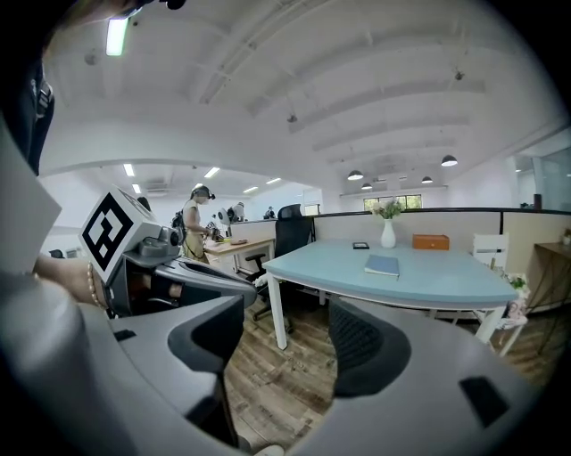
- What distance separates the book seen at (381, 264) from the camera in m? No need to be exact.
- By my estimate, the book seen at (381, 264) is 0.5 metres from the camera.
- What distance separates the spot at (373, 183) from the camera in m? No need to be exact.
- By my estimate, the spot at (373, 183) is 5.5 metres from the camera.
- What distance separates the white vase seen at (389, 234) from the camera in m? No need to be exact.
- By my estimate, the white vase seen at (389, 234) is 0.8 metres from the camera.
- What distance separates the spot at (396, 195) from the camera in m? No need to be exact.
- By my estimate, the spot at (396, 195) is 4.9 metres from the camera.
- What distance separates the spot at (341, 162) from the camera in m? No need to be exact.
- By my estimate, the spot at (341, 162) is 4.8 metres from the camera.
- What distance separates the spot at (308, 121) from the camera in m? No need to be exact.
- By my estimate, the spot at (308, 121) is 3.0 metres from the camera.
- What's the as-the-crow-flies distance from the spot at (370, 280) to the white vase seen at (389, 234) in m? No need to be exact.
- Straight-line distance, the spot at (370, 280) to the white vase seen at (389, 234): 0.5 metres.
